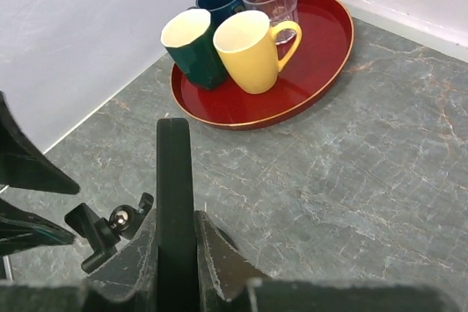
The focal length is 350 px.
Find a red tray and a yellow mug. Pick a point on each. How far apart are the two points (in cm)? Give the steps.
Red tray: pixel (226, 108), depth ≈ 55.4 cm
Yellow mug: pixel (244, 39), depth ≈ 47.1 cm
Offset in the image plane ≈ 8.2 cm
Depth offset = 55.4 - 47.1 = 8.3 cm
Total distance = sqrt(offset in the image plane^2 + depth offset^2) = sqrt(8.2^2 + 8.3^2) = 11.7 cm
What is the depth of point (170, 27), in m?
0.534
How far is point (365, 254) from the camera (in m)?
0.369
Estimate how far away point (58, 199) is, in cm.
62.2
